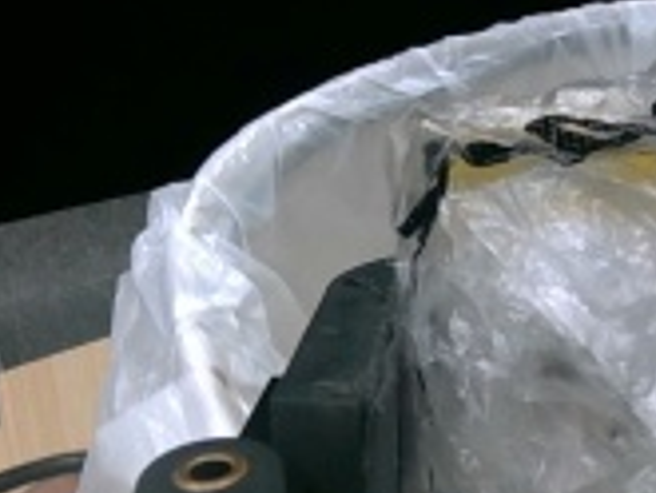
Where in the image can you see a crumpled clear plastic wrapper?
(590, 387)

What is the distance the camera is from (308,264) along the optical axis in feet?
0.82

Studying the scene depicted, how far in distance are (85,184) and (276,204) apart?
1.26 m

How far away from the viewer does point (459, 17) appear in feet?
4.16

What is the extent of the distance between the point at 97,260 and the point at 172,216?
4.464ft

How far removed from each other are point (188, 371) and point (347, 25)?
1.14 m

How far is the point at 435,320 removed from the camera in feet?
0.30

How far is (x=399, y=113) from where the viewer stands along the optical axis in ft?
0.78

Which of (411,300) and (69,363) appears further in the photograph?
(69,363)

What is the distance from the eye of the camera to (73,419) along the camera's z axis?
18.70 inches

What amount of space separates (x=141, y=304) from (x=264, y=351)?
1.15 inches

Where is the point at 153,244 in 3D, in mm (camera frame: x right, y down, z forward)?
(-37, 0, 200)

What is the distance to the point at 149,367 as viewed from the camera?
0.18 metres

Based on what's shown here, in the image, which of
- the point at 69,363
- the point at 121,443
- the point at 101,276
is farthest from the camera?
the point at 101,276

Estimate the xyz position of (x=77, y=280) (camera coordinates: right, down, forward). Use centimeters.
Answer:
(-39.4, 5.6, 150.1)

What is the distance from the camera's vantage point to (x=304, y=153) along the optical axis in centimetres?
23.0

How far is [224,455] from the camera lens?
2.90 inches
